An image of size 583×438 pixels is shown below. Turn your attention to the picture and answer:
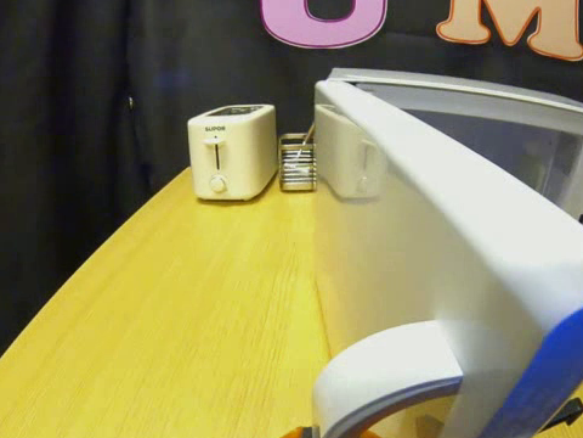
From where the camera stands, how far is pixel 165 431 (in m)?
0.247

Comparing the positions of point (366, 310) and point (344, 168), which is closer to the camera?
point (366, 310)

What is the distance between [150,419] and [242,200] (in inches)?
18.40

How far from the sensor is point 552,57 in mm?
649

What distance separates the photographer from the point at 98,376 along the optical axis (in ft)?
0.978

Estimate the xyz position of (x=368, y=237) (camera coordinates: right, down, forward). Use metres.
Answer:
(0.036, 0.010, 0.177)

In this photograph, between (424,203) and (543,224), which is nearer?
(543,224)

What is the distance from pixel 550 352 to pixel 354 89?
0.263 m

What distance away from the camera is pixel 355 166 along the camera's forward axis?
7.55 inches

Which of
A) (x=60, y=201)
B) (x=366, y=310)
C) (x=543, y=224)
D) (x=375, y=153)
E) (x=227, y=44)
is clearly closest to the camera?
(x=543, y=224)

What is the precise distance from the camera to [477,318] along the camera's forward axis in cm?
7.9

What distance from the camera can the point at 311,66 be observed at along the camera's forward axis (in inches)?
30.93

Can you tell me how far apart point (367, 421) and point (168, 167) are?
2.972 feet

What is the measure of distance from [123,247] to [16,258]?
212 millimetres

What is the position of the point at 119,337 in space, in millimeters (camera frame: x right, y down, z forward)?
(-178, 129, 351)

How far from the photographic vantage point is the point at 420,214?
113 mm

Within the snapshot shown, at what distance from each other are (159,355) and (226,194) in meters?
0.372

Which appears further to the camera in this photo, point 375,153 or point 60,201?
point 60,201

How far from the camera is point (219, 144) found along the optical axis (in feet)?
1.999

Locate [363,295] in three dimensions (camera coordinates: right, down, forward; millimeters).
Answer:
(37, 43, 191)

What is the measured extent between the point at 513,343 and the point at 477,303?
0.050ft

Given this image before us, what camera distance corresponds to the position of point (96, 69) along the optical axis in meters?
0.698

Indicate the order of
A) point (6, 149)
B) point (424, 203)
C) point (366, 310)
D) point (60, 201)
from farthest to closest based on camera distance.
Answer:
point (60, 201) > point (6, 149) > point (366, 310) > point (424, 203)
